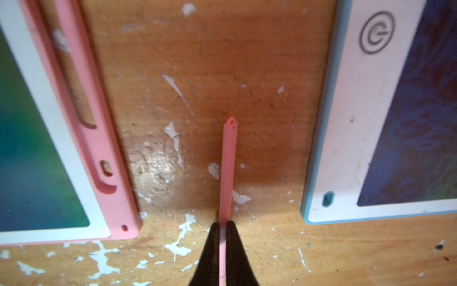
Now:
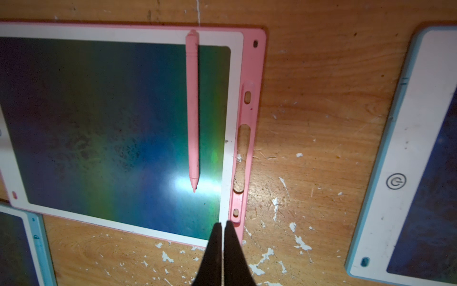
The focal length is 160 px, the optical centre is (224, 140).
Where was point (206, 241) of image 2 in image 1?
[76, 229]
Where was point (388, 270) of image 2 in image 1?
[359, 203]
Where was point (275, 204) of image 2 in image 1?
[174, 137]
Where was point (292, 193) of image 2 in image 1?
[197, 105]
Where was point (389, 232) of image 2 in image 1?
[362, 143]
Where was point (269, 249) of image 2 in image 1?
[187, 215]
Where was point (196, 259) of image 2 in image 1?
[80, 258]
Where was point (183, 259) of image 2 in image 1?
[59, 264]
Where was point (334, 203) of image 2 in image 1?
[274, 111]
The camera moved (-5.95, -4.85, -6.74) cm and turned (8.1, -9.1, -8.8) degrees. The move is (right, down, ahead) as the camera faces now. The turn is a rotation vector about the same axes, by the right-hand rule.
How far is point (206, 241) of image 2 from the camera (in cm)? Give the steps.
Same point in image 1: (76, 229)
Lens distortion: small, but non-square pixels can throw off triangulation
Depth by eye ≈ 16.8 cm
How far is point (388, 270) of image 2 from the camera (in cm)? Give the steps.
Same point in image 1: (359, 203)
Lens distortion: small, but non-square pixels can throw off triangulation
Depth by eye ≈ 14.2 cm
